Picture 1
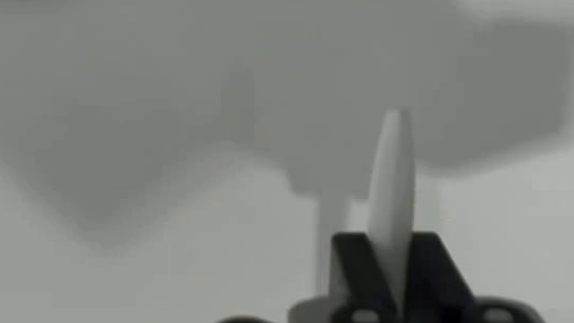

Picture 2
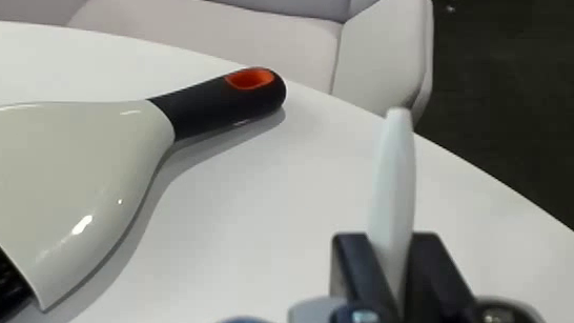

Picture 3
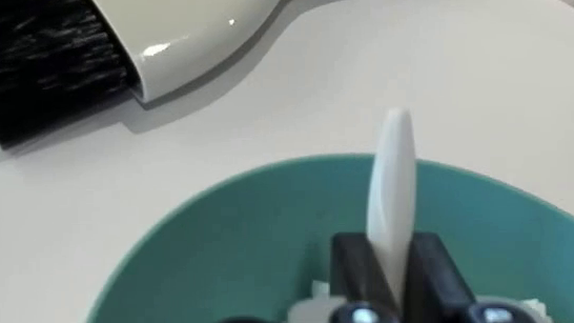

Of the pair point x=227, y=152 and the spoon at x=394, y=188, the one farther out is point x=227, y=152.
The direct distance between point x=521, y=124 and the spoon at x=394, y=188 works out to 23.1 cm.
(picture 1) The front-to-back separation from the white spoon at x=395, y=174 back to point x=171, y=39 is 3.9 cm.
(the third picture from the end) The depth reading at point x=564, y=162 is 20.9 cm.
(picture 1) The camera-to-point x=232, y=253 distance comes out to 22.7 cm.
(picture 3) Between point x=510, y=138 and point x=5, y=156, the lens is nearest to point x=5, y=156.
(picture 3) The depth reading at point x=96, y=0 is 35.0 cm.
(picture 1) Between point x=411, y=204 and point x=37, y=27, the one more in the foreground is point x=411, y=204.
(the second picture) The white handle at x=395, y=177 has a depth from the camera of 16.7 cm.
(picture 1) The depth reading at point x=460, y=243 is 21.8 cm.
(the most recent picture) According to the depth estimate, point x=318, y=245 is 22.5 cm from the camera.
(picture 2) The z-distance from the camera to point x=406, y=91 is 85.6 cm.
